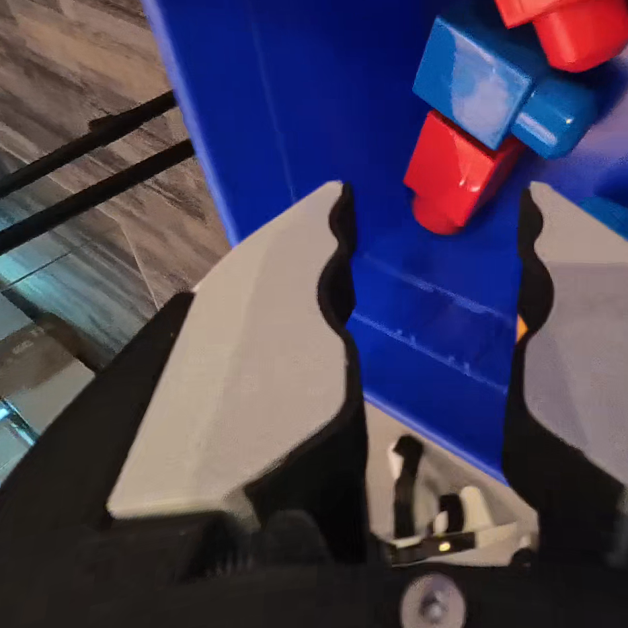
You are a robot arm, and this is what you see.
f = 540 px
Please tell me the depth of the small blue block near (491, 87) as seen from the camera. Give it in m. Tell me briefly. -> The depth is 0.156 m.
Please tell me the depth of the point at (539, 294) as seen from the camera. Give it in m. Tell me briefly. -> The depth is 0.090 m.
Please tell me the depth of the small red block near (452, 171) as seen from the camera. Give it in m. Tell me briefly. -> The depth is 0.190 m.
